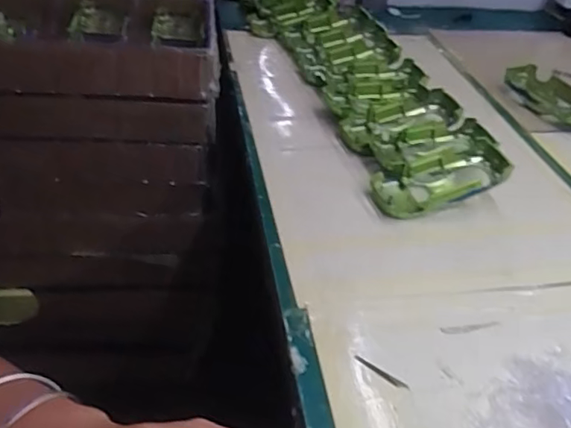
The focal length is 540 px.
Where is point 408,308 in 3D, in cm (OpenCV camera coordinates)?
(9.6, 7.2, 41.4)

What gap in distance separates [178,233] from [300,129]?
0.611 feet

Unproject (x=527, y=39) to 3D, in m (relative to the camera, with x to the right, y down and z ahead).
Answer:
(0.403, -0.292, 0.876)

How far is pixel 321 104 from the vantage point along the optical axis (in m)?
0.638

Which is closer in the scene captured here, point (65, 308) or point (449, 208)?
point (449, 208)

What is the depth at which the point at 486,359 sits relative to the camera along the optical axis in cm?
38.0

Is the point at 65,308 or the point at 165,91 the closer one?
the point at 165,91

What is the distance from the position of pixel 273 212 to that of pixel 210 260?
178 mm

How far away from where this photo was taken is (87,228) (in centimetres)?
61.2

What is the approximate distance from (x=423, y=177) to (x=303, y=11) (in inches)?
15.35

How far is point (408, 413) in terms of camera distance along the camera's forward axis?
34.7 centimetres

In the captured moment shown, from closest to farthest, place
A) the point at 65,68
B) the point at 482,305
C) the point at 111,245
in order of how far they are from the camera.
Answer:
the point at 482,305
the point at 65,68
the point at 111,245

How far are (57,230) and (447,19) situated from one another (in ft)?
2.300

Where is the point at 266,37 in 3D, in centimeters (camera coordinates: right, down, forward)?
(-2.7, -25.5, 77.0)

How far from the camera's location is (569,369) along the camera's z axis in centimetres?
37.4

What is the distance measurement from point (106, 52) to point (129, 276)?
0.279 metres

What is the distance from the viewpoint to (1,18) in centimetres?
57.4

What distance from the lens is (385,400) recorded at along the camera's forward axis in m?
0.351

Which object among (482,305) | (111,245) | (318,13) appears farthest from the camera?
(318,13)

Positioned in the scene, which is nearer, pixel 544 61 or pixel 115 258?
pixel 115 258

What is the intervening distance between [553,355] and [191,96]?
38.4cm

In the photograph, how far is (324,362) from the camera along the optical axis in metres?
0.372

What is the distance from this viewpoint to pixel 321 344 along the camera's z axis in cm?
38.2
